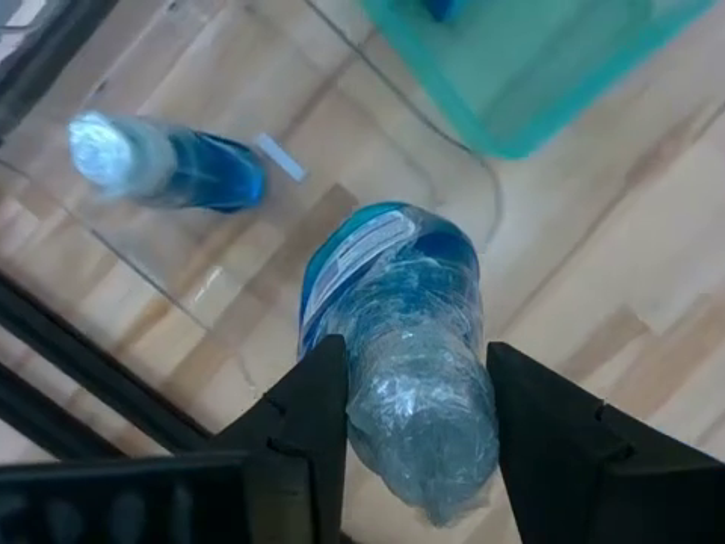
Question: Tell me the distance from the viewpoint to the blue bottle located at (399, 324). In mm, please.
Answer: 109

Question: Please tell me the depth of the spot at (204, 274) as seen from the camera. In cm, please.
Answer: 35.3

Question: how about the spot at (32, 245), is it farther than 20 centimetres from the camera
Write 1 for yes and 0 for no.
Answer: 1

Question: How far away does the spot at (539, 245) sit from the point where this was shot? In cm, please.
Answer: 35.7

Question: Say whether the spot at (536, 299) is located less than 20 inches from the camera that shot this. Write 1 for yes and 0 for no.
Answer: 1

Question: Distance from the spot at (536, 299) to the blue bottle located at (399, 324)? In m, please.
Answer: 0.282

